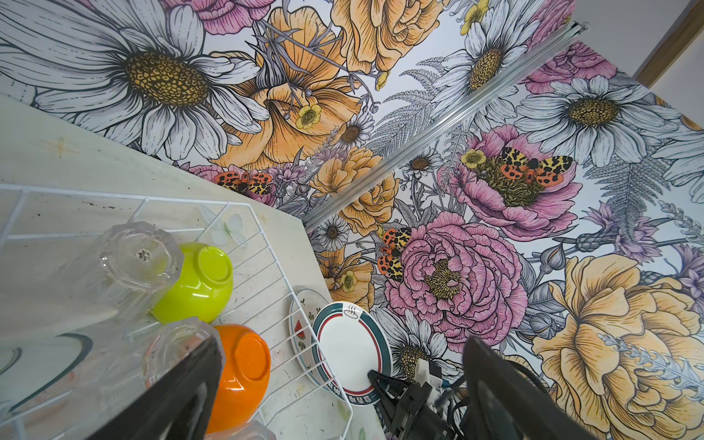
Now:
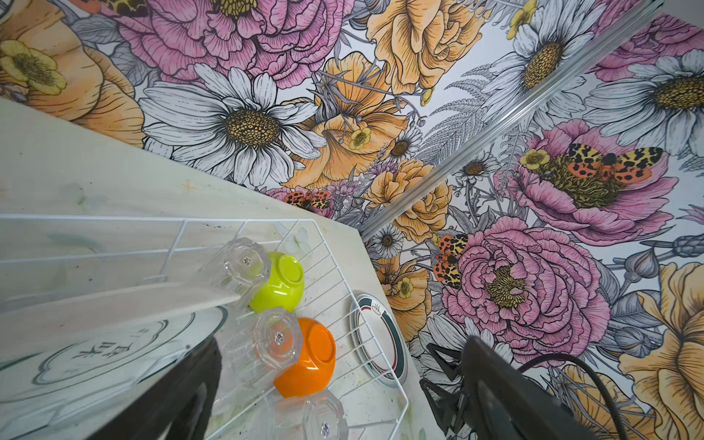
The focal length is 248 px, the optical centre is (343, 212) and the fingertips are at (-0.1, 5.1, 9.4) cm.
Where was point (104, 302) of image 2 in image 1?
out of view
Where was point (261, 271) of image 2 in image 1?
[166, 269]
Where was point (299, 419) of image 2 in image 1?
out of view
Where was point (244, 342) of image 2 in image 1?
[132, 373]
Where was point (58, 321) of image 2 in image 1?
out of view
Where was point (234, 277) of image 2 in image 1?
[117, 279]
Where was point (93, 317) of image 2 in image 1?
out of view
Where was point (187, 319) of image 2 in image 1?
[7, 358]
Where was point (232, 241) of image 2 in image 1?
[120, 226]
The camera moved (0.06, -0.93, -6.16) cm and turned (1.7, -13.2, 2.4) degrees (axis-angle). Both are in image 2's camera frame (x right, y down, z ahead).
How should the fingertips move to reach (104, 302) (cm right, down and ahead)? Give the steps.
Match in image 1: out of view, so can't triangulate
Depth by eye ≈ 14.6 cm
Right of the camera ≈ -14.1 cm
Down from the camera ≈ 5.0 cm
From the fingertips = (right, down, depth) − fingertips = (-14.1, 5.0, 14.6) − (-0.1, 5.1, 9.4) = (-14.0, -0.1, 5.2) cm
Between the fingers? no
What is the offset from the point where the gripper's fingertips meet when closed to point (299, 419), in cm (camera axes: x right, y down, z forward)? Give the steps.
Match in image 1: out of view, so can't triangulate
Depth by eye ≈ 25.7 cm
Right of the camera ≈ -4.6 cm
Down from the camera ≈ 20.2 cm
From the fingertips = (right, down, depth) − fingertips = (-4.6, 20.2, 25.7) − (-0.1, 5.1, 9.4) = (-4.5, 15.1, 16.3) cm
Between the fingers? no
